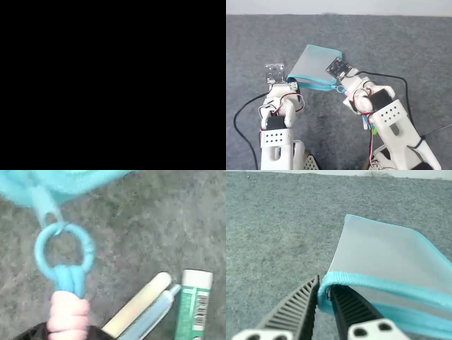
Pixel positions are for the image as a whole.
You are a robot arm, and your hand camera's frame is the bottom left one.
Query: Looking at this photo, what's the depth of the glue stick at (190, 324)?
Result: approximately 0.236 m
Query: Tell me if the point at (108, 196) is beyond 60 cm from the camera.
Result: nope
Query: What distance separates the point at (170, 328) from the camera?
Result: approximately 0.243 m
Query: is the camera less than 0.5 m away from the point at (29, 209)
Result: yep
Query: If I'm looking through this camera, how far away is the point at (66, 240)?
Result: approximately 0.229 m
